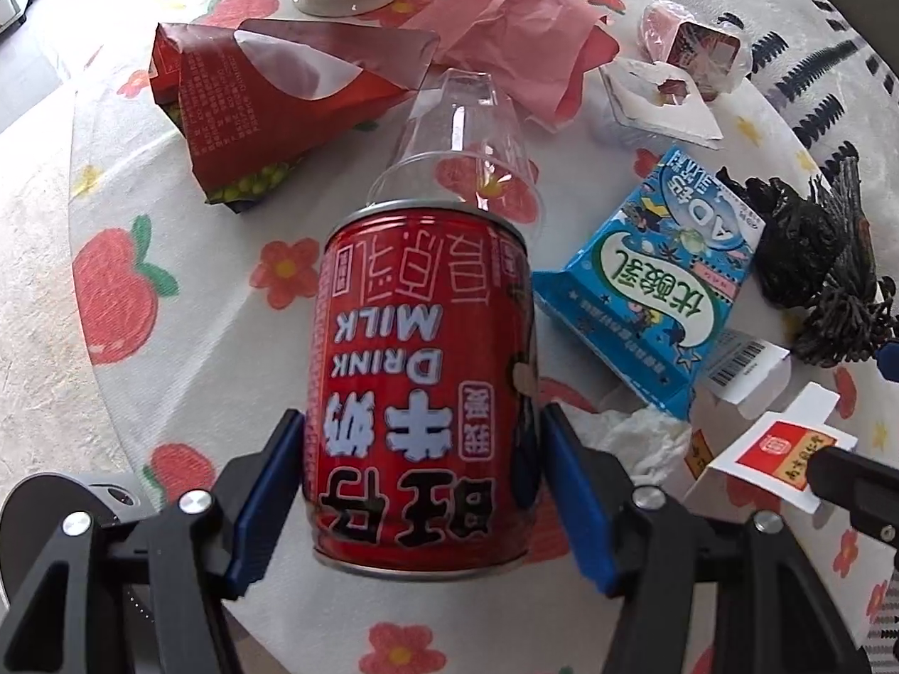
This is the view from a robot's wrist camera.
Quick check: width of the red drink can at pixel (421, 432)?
5.5 cm
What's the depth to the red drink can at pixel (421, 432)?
8.7 cm
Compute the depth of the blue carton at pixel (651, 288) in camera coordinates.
15.2 cm
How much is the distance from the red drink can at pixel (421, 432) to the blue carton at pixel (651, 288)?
11.4 cm
